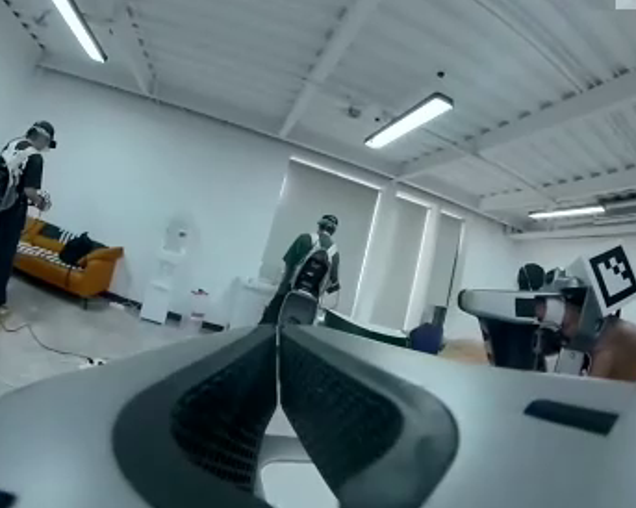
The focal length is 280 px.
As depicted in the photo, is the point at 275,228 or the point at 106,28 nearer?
the point at 106,28

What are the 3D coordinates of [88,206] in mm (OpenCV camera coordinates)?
(-2867, -465, 2812)

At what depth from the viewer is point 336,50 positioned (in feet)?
5.468

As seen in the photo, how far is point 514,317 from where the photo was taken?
0.262 m

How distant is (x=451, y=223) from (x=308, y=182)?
2.728 metres

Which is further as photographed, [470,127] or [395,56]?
[470,127]

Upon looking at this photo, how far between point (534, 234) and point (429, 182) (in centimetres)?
235.5

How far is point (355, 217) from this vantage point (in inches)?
166.05

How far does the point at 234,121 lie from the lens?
3.207 meters

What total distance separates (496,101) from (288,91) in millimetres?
2064

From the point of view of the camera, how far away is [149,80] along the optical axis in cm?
261.4

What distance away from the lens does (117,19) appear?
1493 mm

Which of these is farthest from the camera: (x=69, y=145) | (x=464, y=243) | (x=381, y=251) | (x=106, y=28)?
(x=464, y=243)

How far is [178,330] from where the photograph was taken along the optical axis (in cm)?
303.9

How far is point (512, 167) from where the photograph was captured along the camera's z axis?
3226mm

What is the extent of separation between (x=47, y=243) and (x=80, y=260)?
2.119 ft

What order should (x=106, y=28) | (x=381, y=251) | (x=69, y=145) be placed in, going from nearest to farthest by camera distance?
(x=106, y=28), (x=69, y=145), (x=381, y=251)

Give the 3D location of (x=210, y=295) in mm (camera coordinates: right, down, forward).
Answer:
(-1341, 564, 3447)

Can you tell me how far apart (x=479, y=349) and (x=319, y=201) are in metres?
2.915

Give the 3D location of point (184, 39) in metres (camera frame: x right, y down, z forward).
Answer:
(-1.238, -1.974, 1.938)

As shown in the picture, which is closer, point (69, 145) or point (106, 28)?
point (106, 28)

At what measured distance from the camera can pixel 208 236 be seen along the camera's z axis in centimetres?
339.3

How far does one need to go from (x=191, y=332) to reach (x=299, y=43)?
3.237 m
